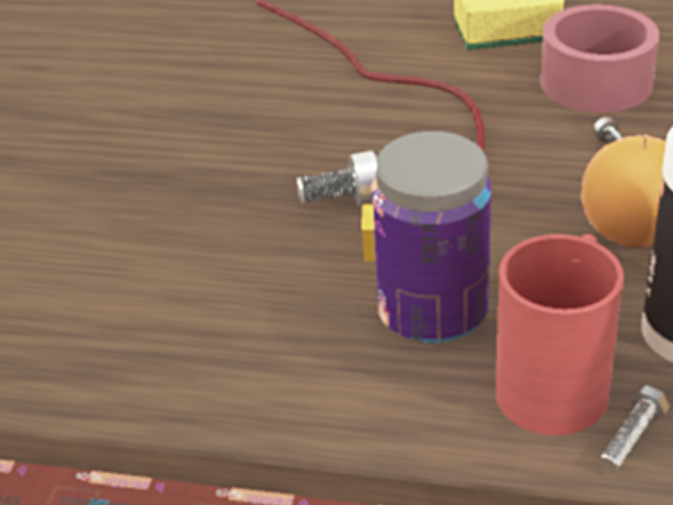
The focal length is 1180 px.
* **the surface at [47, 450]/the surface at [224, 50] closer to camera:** The surface at [47, 450]
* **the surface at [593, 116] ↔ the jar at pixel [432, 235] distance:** 31.4 cm
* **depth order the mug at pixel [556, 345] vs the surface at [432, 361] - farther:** The surface at [432, 361]
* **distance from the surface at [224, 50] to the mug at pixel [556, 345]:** 53.3 cm
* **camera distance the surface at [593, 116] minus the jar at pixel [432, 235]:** 25.6 cm
